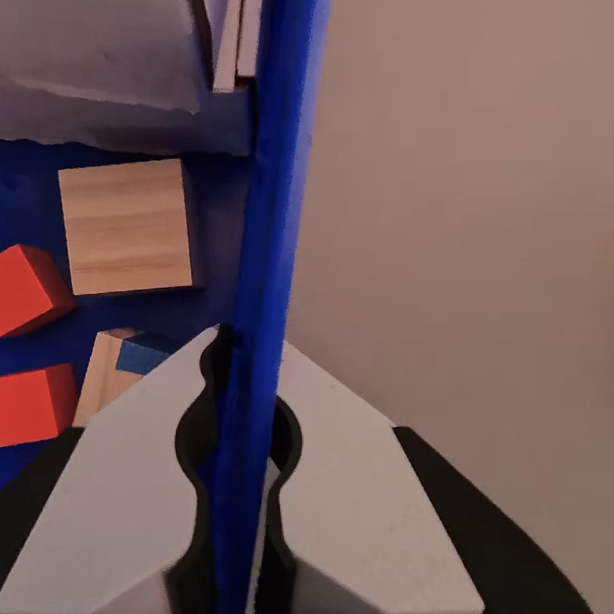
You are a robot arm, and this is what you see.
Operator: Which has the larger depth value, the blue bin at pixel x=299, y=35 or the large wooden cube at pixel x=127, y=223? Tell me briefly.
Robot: Probably the large wooden cube.
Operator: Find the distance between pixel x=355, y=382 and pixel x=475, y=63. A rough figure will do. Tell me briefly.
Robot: They're about 13 cm apart.
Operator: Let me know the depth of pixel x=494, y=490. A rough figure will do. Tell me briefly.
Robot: Close to 21 cm.
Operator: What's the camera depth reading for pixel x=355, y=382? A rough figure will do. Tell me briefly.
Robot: About 21 cm.
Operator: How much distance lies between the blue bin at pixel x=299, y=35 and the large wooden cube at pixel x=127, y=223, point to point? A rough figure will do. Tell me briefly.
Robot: About 8 cm.
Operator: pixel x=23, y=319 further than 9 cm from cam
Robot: yep
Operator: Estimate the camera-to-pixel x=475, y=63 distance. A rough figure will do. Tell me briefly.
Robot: 21 cm, roughly.
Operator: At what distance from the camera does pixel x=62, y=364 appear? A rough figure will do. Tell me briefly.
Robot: Close to 17 cm.
